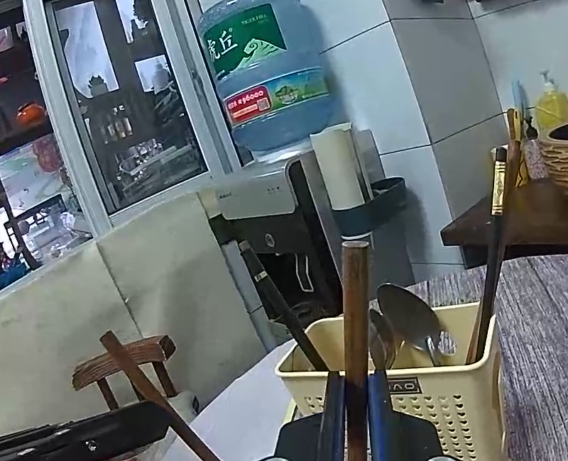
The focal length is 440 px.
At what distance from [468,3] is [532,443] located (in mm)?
1186

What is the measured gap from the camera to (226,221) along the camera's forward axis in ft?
3.780

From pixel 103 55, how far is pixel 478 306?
1162 mm

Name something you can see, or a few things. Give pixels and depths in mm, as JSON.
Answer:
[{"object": "chopstick", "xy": [354, 352], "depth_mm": 114}]

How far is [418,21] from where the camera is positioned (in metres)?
0.921

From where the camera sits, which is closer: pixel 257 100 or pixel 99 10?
pixel 257 100

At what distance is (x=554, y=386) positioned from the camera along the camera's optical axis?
1.113 ft

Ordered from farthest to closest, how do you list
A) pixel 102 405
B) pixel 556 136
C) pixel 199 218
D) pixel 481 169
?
pixel 199 218 → pixel 481 169 → pixel 102 405 → pixel 556 136

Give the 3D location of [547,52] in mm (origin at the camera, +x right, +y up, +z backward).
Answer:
(678, 502, -945)

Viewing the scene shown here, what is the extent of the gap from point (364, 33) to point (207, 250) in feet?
2.193

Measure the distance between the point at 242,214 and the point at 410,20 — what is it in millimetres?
613

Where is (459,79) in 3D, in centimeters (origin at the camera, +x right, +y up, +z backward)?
(42.8, 39.5, -100.0)

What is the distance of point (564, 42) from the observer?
2.943 ft

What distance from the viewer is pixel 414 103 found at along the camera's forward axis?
2.992ft

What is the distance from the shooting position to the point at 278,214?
37.67 inches

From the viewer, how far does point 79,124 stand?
39.49 inches

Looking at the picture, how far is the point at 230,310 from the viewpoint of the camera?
1170 mm

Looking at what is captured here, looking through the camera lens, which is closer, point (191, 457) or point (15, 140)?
point (191, 457)
